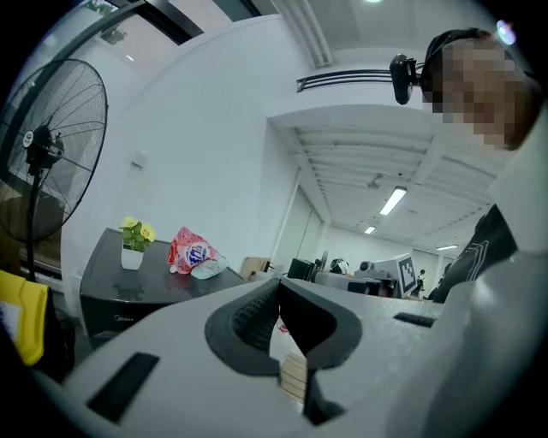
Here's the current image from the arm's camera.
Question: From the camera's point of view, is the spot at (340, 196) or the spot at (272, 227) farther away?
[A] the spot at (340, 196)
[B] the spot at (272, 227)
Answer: A

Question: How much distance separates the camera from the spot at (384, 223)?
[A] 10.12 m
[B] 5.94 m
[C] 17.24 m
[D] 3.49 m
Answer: D

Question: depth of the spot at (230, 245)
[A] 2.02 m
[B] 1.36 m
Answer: B

